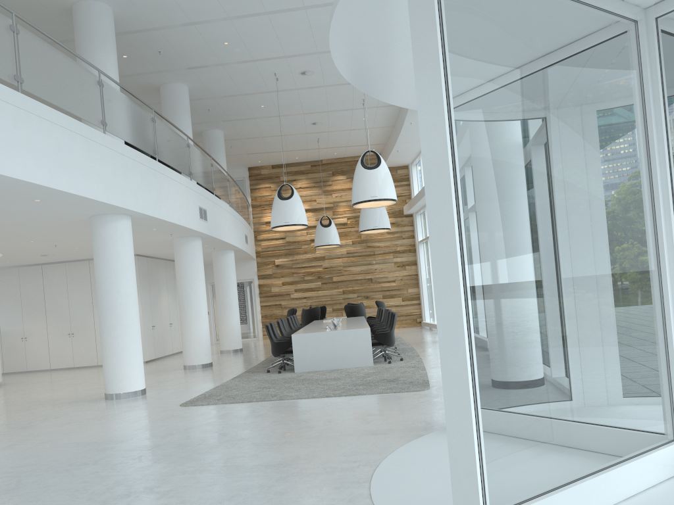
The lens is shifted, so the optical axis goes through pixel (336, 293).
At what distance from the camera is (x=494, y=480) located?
103 inches

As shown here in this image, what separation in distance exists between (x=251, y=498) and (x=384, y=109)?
1464 cm

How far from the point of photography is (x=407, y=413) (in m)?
6.52

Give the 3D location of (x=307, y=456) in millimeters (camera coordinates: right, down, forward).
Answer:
(-257, 1435, 5129)

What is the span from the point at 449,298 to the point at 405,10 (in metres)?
2.04

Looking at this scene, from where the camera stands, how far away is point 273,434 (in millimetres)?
6065

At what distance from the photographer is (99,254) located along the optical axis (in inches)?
383

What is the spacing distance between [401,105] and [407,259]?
1678 centimetres

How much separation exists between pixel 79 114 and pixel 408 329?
14509 millimetres

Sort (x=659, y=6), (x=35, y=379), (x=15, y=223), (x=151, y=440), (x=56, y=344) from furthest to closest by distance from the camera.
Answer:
1. (x=56, y=344)
2. (x=35, y=379)
3. (x=15, y=223)
4. (x=151, y=440)
5. (x=659, y=6)

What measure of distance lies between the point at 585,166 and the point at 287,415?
211 inches

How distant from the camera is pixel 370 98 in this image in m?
15.9

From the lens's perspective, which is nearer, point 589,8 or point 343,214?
point 589,8

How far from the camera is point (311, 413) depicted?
278 inches

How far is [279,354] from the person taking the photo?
11.3 m

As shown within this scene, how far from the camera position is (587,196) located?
2275 mm

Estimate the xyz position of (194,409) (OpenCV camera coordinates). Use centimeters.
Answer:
(-196, 161, 802)

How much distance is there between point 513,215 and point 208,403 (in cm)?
673

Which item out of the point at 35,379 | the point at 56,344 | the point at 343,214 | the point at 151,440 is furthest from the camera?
the point at 343,214

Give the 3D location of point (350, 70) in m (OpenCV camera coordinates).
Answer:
(0.11, -1.74, 4.57)

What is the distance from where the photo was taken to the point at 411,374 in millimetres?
9488

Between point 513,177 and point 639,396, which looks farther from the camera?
point 513,177
